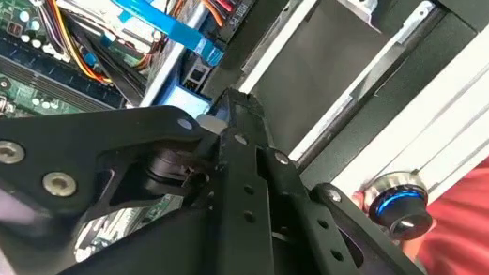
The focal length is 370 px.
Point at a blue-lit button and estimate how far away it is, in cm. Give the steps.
Position in the image: (397, 202)
Edge pixels: (391, 173), (402, 241)
Span in pixels = √((402 - 391)² + (241 - 173)²) = 69 px
Physical span ≈ 7.7 cm
Distance from the camera = focal length × physical span / span in pixels = 370 × 7.7 / 69 = 41.3 cm
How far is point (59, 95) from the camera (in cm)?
33.1
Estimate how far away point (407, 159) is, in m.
0.421
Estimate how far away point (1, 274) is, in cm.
6.9
